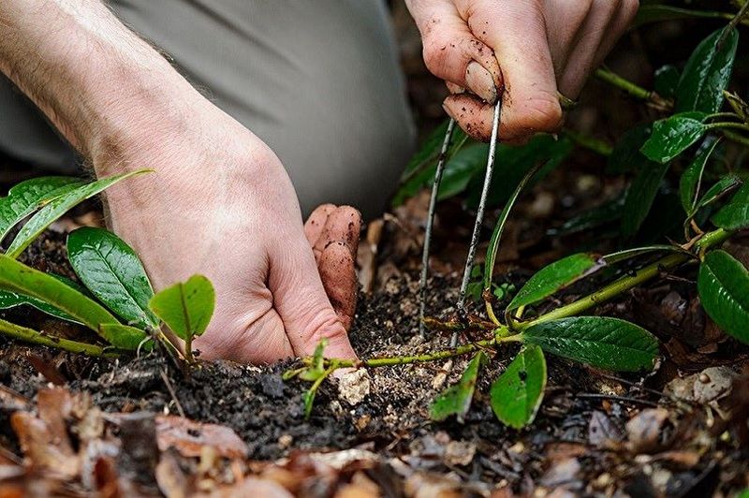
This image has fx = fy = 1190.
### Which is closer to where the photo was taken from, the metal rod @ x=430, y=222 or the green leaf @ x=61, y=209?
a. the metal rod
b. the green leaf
b. the green leaf

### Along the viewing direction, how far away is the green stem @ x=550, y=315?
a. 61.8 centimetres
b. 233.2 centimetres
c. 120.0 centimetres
a. 61.8 centimetres

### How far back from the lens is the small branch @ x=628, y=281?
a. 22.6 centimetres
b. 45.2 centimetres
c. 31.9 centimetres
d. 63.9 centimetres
d. 63.9 centimetres

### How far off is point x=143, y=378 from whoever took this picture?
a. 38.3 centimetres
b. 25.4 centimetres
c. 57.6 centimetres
c. 57.6 centimetres

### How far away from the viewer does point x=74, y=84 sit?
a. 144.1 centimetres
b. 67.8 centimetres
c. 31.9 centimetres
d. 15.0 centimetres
b. 67.8 centimetres

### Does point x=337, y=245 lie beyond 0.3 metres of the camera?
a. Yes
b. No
a. Yes

